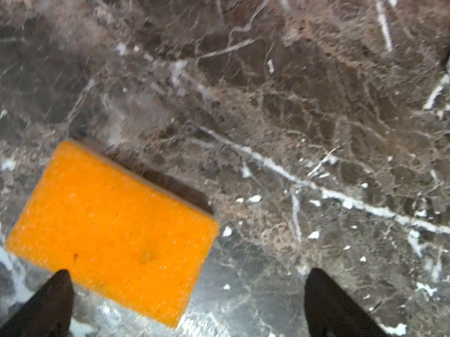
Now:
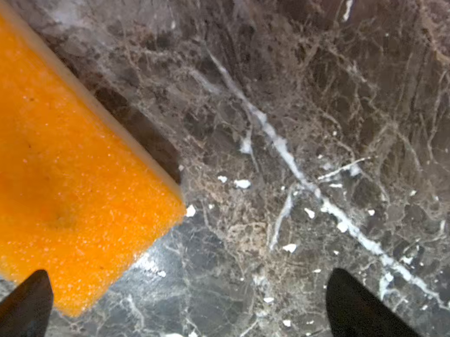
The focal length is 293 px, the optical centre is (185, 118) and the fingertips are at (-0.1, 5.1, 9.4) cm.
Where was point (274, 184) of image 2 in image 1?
[278, 190]
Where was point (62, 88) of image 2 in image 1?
[125, 177]
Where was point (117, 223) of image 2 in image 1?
[180, 248]
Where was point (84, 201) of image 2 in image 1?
[156, 239]
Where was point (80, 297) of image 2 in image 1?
[173, 310]
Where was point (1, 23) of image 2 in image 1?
[88, 156]
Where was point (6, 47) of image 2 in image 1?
[93, 167]
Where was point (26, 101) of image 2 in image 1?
[109, 191]
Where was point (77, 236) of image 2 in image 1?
[159, 264]
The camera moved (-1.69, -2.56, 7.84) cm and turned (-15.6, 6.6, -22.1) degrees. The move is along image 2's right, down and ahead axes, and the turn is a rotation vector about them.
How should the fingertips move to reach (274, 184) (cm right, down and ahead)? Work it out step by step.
In image 1: (278, 190)
Lens distortion: small
Corrected for the turn = (278, 190) rotated by (15.6, -6.6, 22.1) degrees = (223, 131)
Parallax in y = 131 - 184 = -53 px
Pixels from centre = 131 - 118 = 13 px
Depth = (focal length * move down - pixels from centre * move ahead) / parallax = (293 * (-2.56) - 13 * 7.84) / (-53) = (-750.08 - 101.92) / (-53) = -852 / (-53) = 16.1 cm
Right of the camera ≈ 4.9 cm
Down from the camera ≈ 3.4 cm
From the fingertips = (right, down, depth) - fingertips = (4.9, 3.4, 16.1) - (-0.1, 5.1, 9.4) = (5.0, -1.7, 6.7) cm
Is that point where the fingertips would close? no
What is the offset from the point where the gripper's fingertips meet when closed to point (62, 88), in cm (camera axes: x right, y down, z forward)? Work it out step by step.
In image 1: (125, 177)
Lens distortion: small
Corrected for the turn = (125, 177) rotated by (15.6, -6.6, 22.1) degrees = (87, 65)
Parallax in x = 87 - 62 = 25 px
Pixels from centre = 87 - 185 = -98 px
Depth = (focal length * move right - pixels from centre * move ahead) / parallax = (293 * (-1.69) - (-98) * 7.84) / 25 = (-495.17 - (-768.32)) / 25 = 273.15 / 25 = 10.9 cm
Right of the camera = (x - centre x) * depth / focal length = (62 - 185) * 10.9 / 293 = -4.6 cm
Down from the camera = (y - centre y) * depth / focal length = (88 - 118) * 10.9 / 293 = -1.1 cm
From the fingertips = (right, down, depth) - fingertips = (-4.6, -1.1, 10.9) - (-0.1, 5.1, 9.4) = (-4.5, -6.2, 1.5) cm
Is that point where the fingertips would close? no
